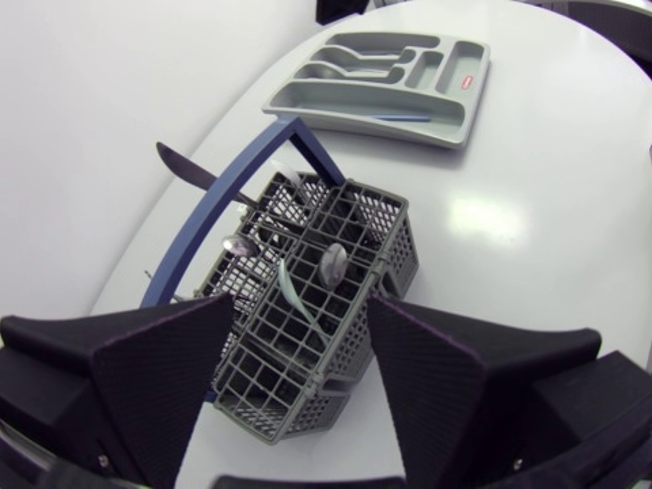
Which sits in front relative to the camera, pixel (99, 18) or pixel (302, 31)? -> pixel (99, 18)
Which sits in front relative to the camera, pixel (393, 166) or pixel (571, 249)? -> pixel (571, 249)
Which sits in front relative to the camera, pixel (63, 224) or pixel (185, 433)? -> pixel (185, 433)
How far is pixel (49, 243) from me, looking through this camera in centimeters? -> 43.7 centimetres
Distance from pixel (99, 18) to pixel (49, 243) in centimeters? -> 47.1 centimetres
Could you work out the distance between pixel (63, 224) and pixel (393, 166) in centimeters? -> 63.0 centimetres
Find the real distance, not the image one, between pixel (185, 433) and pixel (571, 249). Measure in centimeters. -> 37.7 centimetres
